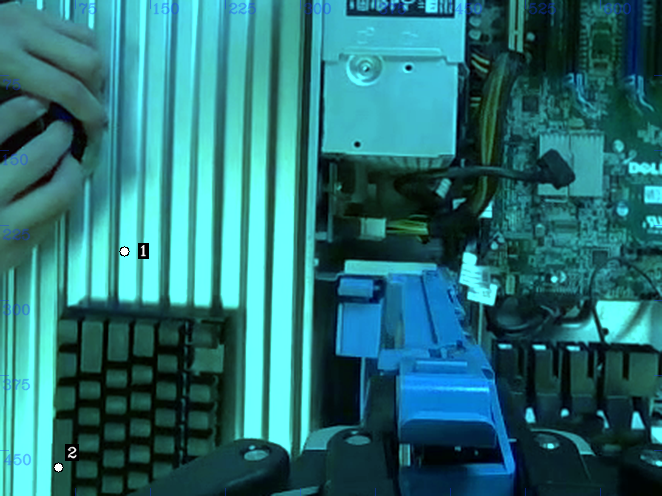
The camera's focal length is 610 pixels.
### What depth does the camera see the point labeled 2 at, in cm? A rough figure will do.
46 cm.

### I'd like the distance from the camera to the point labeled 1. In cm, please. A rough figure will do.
48 cm.

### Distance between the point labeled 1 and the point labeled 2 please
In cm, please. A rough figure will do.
16 cm.

